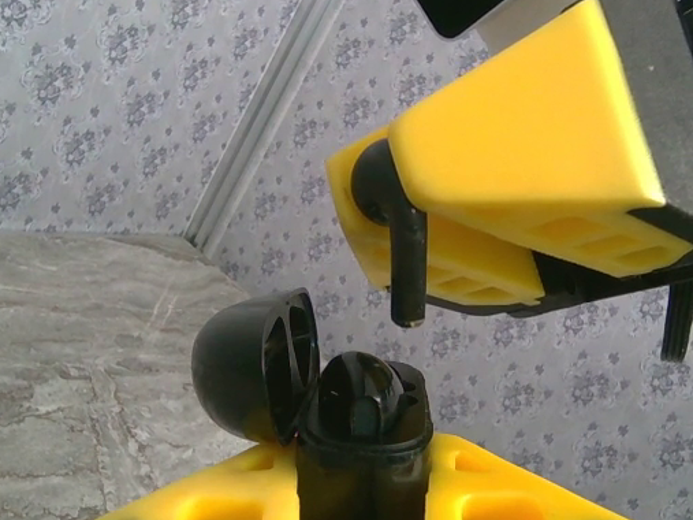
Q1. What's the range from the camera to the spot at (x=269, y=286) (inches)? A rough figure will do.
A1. about 33in

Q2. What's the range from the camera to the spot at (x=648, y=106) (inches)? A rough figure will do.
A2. about 3in

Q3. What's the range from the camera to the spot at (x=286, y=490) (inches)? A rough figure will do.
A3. about 3in

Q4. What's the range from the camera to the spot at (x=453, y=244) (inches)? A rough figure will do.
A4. about 4in

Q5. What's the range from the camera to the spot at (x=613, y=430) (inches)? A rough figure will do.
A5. about 25in

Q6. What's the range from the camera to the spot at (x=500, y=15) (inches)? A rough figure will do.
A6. about 6in

